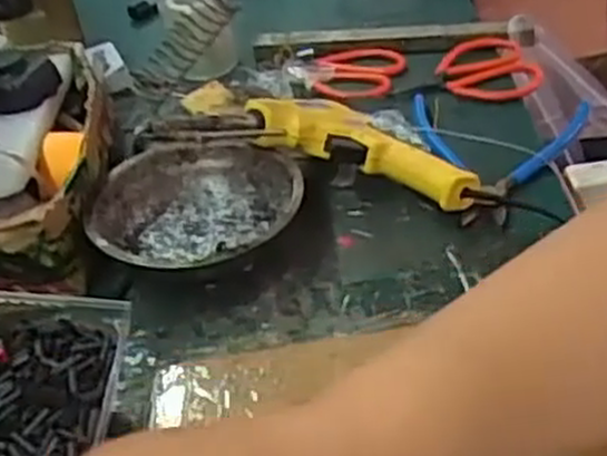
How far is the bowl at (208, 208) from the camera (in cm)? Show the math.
Edges: (88, 208), (300, 207)
Physical span parallel to the image plane ≈ 13.6 cm
Span in the image = sqrt((300 - 88)^2 + (208 - 207)^2) = 212 px
Focal length ≈ 870 px
Distance from the camera = focal length * physical span / span in the image = 870 * 13.6 / 212 = 55.8 cm
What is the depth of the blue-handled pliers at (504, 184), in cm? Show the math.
Edges: (412, 111), (589, 121)
Physical span parallel to the image plane ≈ 12.3 cm
Span in the image = sqrt((589 - 412)^2 + (121 - 111)^2) = 177 px
Distance from the camera = focal length * physical span / span in the image = 870 * 12.3 / 177 = 60.5 cm
